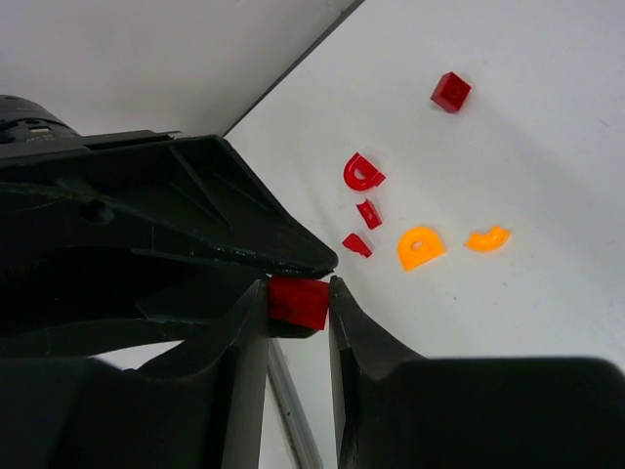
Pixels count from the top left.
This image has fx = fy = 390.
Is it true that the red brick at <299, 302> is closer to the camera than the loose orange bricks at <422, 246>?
yes
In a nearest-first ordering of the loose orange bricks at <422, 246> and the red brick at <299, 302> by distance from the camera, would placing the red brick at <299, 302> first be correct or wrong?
correct
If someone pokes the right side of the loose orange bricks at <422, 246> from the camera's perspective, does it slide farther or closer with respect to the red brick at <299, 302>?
closer
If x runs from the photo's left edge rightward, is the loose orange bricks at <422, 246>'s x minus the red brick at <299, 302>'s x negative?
no
